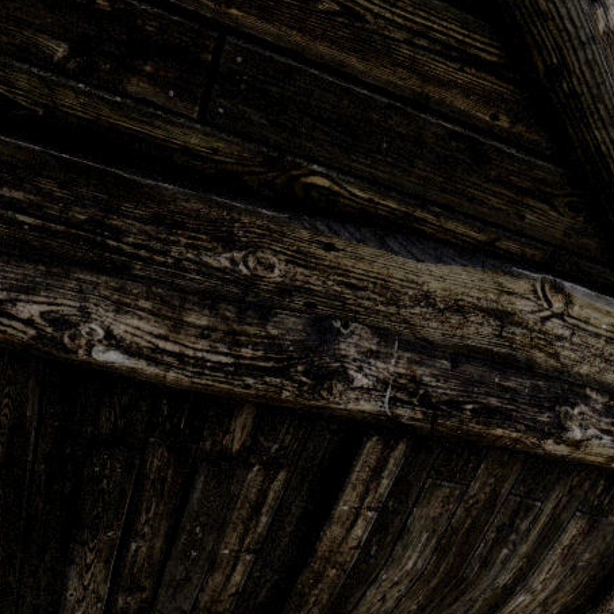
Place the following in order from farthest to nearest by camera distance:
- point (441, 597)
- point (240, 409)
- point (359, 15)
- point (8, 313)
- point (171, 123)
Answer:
point (441, 597) > point (240, 409) > point (8, 313) > point (171, 123) > point (359, 15)

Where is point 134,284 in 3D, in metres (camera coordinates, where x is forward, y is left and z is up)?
(1.59, 0.65, 0.09)

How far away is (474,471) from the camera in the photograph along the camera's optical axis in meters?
2.38

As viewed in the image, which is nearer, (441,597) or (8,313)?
(8,313)

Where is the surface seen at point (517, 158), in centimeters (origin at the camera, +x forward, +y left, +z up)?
(154, -75, 53)

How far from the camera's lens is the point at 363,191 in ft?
5.19

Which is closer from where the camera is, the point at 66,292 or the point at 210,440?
the point at 66,292

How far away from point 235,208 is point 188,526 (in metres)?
1.65

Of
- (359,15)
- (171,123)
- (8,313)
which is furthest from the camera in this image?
(8,313)

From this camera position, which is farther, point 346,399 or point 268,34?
point 346,399

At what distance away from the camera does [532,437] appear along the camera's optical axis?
2.08 meters

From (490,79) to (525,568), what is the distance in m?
2.78

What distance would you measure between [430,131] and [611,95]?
54cm

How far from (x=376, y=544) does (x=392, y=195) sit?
194cm

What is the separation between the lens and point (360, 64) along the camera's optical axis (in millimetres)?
1298

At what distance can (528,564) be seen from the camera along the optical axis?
2789mm

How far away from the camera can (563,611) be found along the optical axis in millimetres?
3179

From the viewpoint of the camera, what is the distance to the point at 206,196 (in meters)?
1.47

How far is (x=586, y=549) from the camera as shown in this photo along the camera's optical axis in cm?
282

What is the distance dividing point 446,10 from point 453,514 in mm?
2390

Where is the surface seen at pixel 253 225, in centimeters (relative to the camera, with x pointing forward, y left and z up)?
(154, 20, 30)

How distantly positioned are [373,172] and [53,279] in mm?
1225

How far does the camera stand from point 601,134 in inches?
55.6
